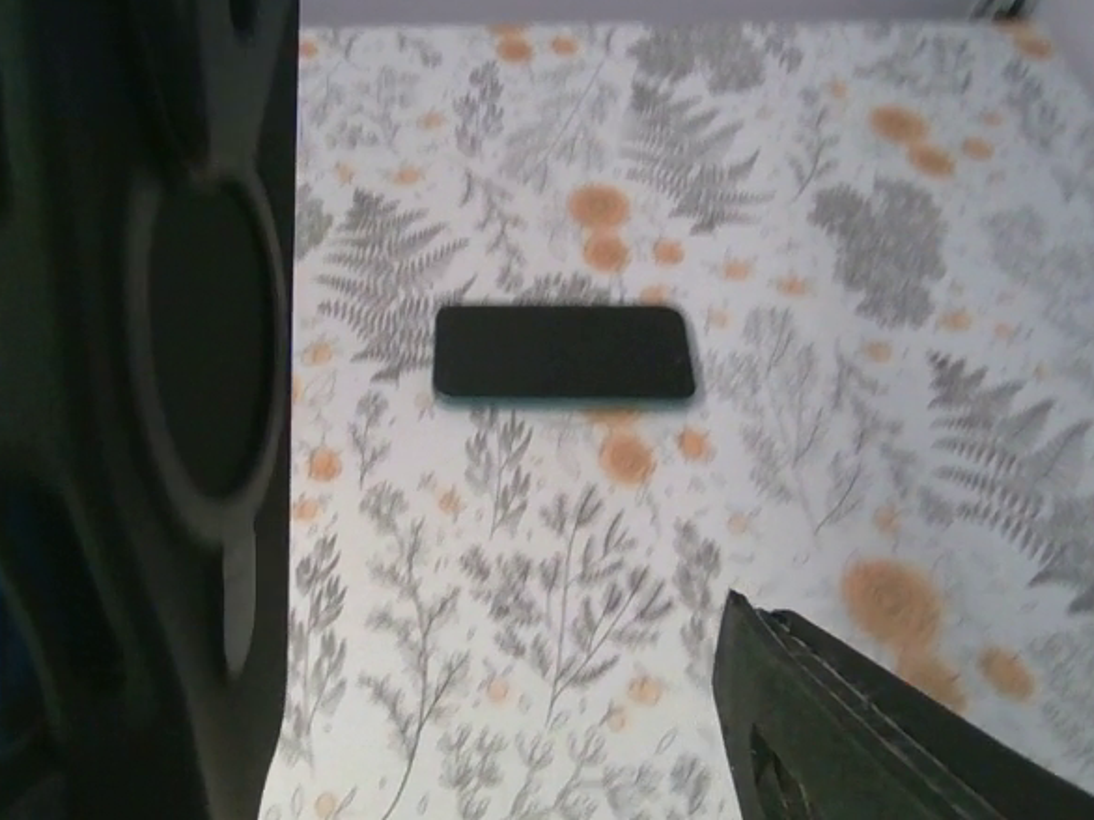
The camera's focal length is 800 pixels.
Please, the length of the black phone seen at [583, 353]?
I'd guess 14.7 cm.

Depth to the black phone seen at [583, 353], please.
Its depth is about 46.0 cm.

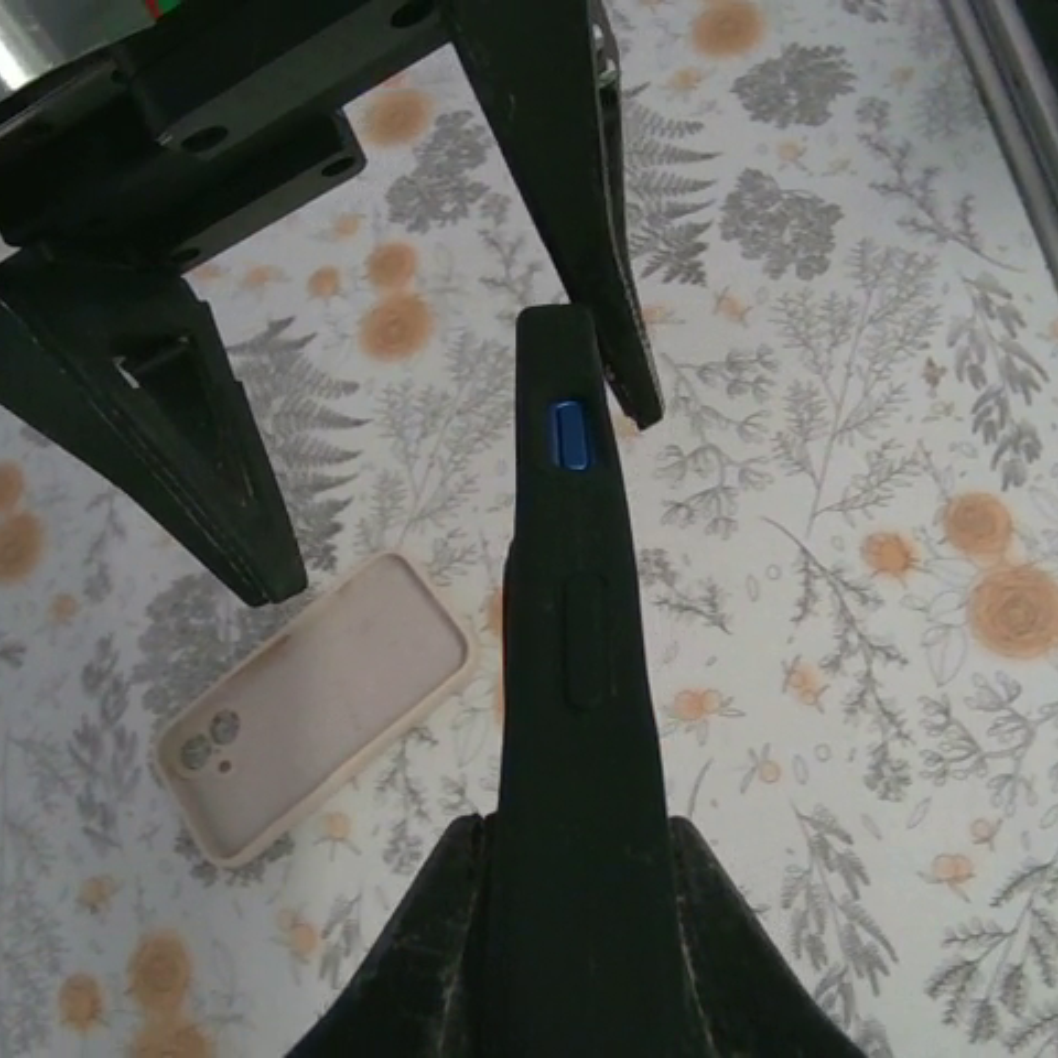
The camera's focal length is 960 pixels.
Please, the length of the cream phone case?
I'd guess 15.1 cm.

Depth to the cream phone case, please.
Its depth is about 44.2 cm.

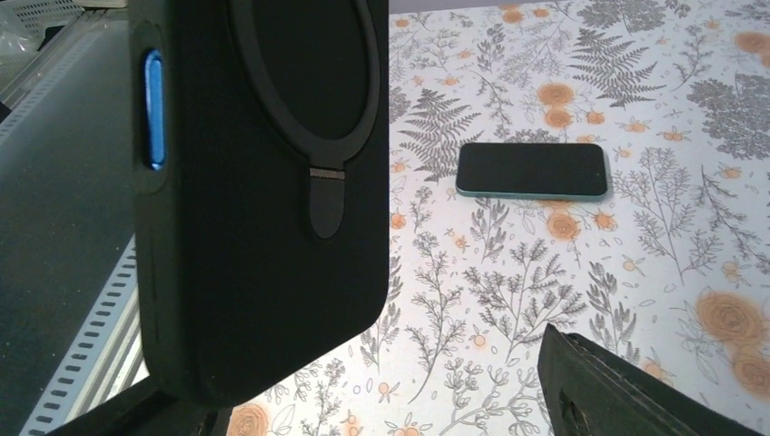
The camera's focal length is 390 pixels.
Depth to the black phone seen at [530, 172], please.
Its depth is about 40.3 cm.

